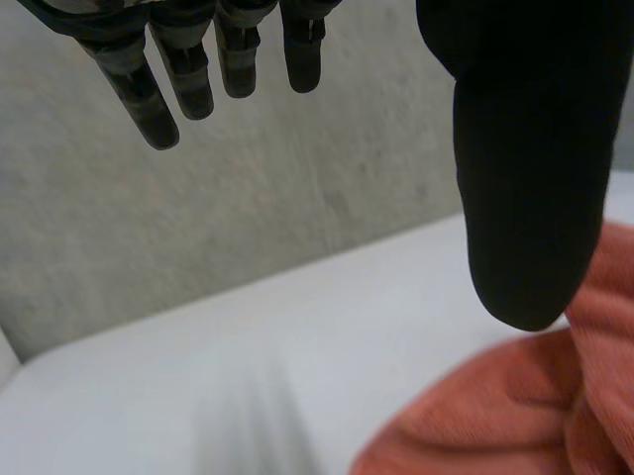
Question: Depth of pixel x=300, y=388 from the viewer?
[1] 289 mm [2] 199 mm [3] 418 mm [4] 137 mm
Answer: [3] 418 mm

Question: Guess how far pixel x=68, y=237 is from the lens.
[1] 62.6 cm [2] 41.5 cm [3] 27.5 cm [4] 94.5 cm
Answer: [1] 62.6 cm

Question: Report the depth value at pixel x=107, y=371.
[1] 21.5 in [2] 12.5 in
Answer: [1] 21.5 in

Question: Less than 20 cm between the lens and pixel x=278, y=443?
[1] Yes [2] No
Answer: [2] No

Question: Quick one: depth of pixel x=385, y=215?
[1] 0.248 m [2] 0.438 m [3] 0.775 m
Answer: [3] 0.775 m

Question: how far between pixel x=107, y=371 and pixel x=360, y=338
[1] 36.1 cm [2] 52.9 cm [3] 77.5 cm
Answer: [1] 36.1 cm

